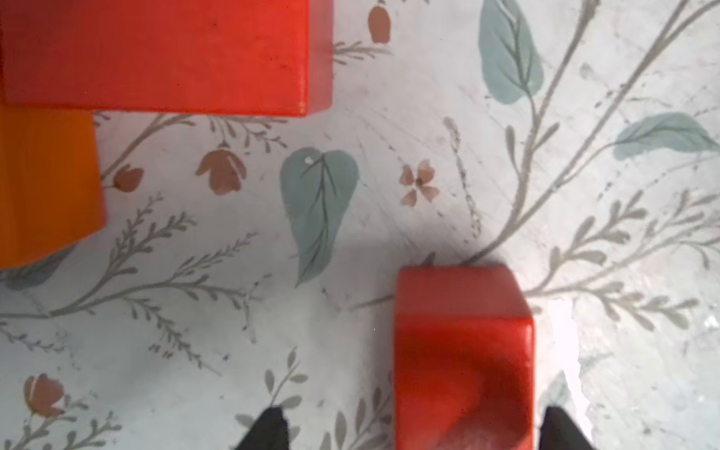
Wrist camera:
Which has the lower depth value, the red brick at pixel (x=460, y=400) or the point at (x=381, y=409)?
The red brick at pixel (x=460, y=400)
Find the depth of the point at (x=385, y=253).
131 mm
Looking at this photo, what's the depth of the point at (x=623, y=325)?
128 mm
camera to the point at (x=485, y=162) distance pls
122 mm
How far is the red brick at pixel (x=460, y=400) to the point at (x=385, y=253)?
40 mm
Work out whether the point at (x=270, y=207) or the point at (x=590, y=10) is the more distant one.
The point at (x=270, y=207)
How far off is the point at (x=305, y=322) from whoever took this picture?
138 mm
